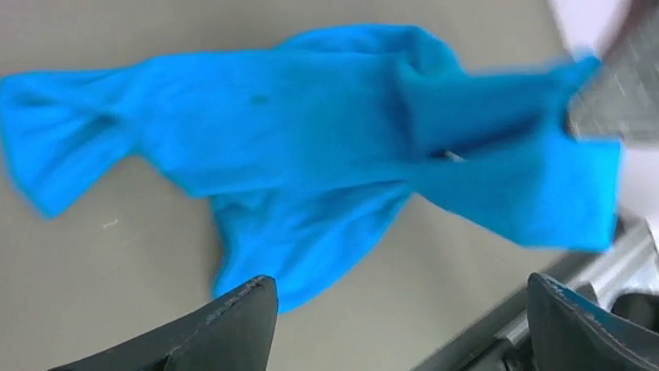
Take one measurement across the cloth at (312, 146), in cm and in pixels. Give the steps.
Actual span ≈ 22.1 cm
Edge pixels: (296, 37), (332, 282)
Span in pixels = √((332 − 296)² + (282 − 37)²) = 248 px
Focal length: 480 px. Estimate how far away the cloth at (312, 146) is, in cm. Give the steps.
Distance = focal length × actual span ÷ span in pixels = 480 × 22.1 ÷ 248 = 42.8 cm
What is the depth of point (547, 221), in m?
0.194
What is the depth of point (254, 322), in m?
0.127
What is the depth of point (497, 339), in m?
0.547
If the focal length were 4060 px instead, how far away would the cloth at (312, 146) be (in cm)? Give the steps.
Distance = focal length × actual span ÷ span in pixels = 4060 × 22.1 ÷ 248 = 361.8 cm
